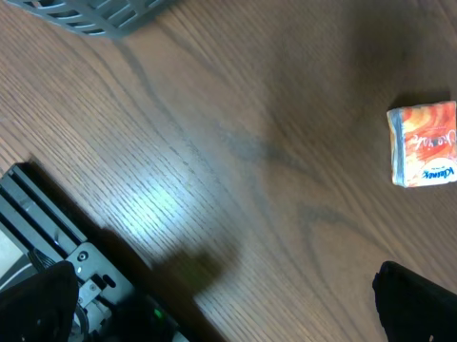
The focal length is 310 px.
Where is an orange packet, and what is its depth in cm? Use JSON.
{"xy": [423, 123], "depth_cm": 26.9}
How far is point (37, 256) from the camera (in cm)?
31.2
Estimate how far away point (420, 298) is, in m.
0.074
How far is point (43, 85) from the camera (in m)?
0.317
